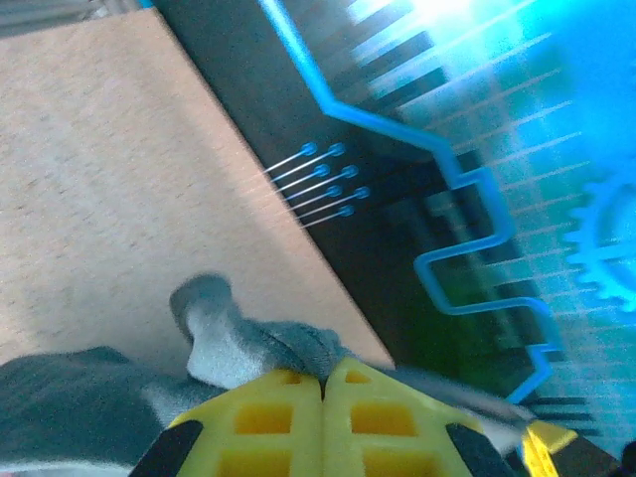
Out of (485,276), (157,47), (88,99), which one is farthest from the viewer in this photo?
(485,276)

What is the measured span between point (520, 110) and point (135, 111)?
44.3cm

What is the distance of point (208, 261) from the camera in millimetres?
478

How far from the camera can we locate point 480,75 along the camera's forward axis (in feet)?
1.40

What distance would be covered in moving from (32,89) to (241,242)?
27.8 centimetres

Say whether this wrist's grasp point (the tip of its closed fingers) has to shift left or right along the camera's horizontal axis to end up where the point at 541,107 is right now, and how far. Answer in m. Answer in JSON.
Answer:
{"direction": "right", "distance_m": 0.246}

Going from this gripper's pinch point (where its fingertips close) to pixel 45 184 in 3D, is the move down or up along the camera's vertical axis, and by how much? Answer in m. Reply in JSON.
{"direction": "up", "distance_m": 0.084}

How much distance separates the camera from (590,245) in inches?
19.35

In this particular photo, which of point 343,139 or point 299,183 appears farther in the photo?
point 299,183

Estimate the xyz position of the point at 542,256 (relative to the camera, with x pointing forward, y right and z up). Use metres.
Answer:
(0.524, 0.306, -0.026)

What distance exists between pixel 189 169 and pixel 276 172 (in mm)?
150

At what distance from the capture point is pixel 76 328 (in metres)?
0.35

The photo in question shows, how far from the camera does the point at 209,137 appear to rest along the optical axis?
530mm

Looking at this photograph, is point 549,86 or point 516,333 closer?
point 549,86

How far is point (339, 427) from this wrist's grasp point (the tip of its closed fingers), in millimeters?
31

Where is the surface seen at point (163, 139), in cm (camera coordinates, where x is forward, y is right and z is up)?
(47.1, -18.9, 12.0)

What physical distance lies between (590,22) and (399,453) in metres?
0.47

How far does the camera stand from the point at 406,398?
70mm

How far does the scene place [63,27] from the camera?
1.337 ft

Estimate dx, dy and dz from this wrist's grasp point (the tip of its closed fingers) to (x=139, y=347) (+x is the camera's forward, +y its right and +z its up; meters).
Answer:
(0.293, -0.181, -0.076)

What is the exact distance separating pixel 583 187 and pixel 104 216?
1.766 feet

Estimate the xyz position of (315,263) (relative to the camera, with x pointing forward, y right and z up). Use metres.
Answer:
(0.643, -0.004, -0.043)

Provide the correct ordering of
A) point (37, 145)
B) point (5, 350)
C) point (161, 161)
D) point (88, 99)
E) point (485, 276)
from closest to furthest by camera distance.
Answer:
point (5, 350) < point (37, 145) < point (88, 99) < point (161, 161) < point (485, 276)

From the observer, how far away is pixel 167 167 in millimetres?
466

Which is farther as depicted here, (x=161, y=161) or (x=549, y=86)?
(x=161, y=161)

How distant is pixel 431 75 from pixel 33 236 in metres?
0.44

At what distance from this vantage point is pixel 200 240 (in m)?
0.48
